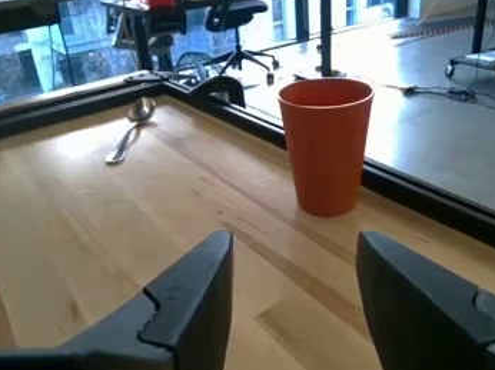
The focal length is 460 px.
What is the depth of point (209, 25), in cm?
336.7
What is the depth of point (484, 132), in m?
2.508
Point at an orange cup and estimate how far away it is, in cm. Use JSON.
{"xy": [311, 125], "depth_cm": 36.3}
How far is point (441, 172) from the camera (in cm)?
215.5
